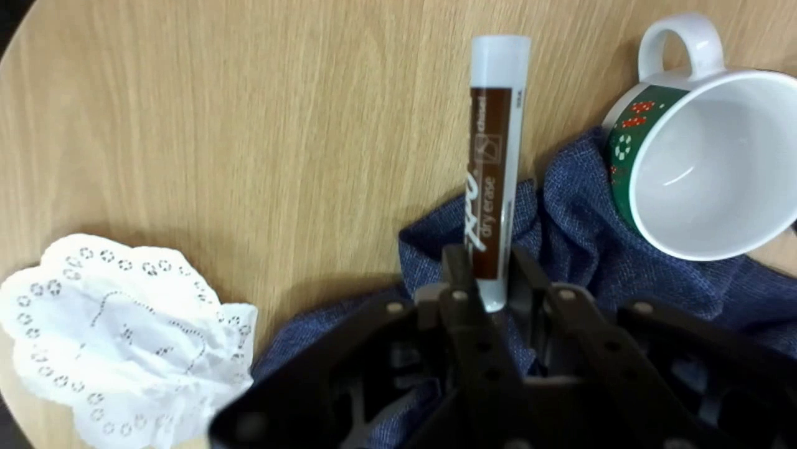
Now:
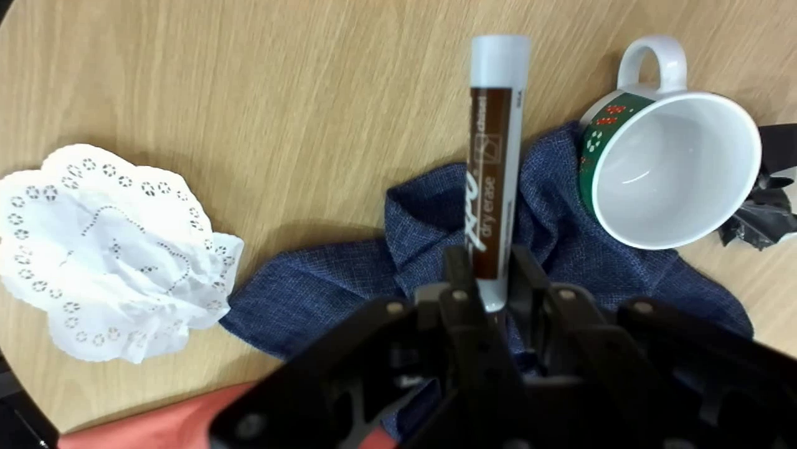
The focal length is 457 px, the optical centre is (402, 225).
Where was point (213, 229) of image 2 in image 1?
[221, 301]
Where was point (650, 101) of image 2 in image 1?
[683, 91]
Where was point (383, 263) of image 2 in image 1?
hidden
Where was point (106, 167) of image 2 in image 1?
[103, 253]
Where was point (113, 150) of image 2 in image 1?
[107, 235]
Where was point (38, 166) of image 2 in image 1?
[38, 262]
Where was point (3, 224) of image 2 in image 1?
[13, 326]
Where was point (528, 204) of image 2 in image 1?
[558, 225]
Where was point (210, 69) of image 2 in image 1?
[190, 136]
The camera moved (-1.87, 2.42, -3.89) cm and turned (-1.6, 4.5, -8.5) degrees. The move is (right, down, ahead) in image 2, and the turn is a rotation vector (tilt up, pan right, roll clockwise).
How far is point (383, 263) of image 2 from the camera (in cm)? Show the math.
In image 1: hidden, so can't triangulate
Estimated depth ≈ 41.7 cm
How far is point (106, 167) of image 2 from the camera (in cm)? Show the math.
In image 1: (103, 253)
Lens distortion: small
With the camera's turn undone = (103, 253) rotated by (1.6, -4.5, 8.5) degrees = (49, 192)
Disparity in x = 49 − 106 = -57 px
Pixels from centre = 49 − 402 = -353 px
Depth = (focal length × move right − pixels from centre × move ahead) / disparity = (457 × (-1.87) − (-353) × (-3.89)) / (-57) = (-854.59 − 1373.17) / (-57) = -2227.76 / (-57) = 39.1 cm
